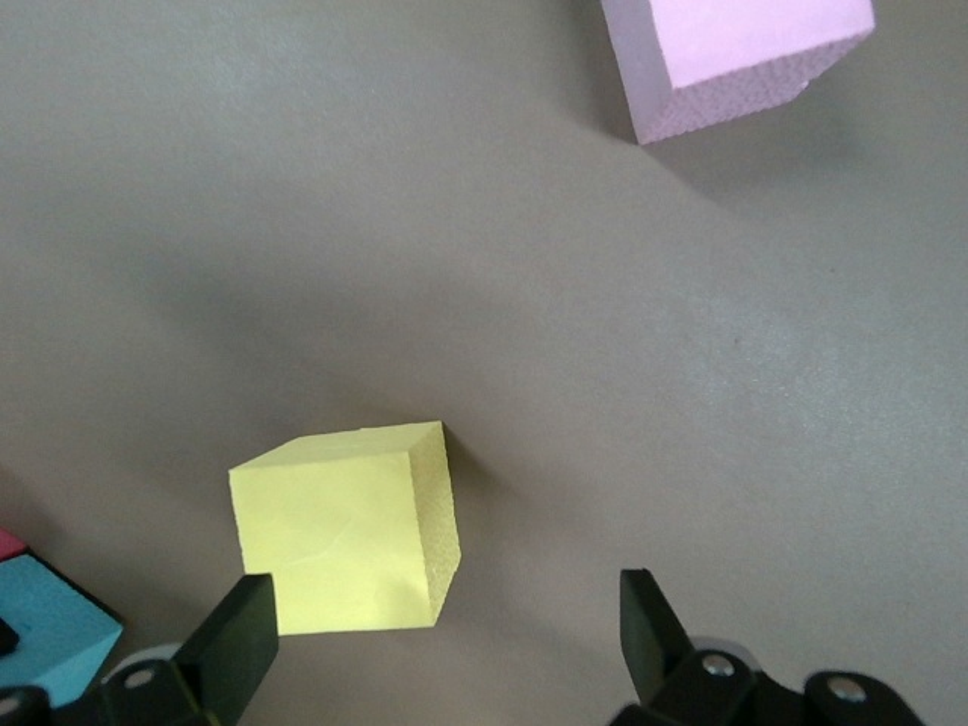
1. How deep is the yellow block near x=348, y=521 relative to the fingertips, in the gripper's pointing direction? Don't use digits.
three centimetres
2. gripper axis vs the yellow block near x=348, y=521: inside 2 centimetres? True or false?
false
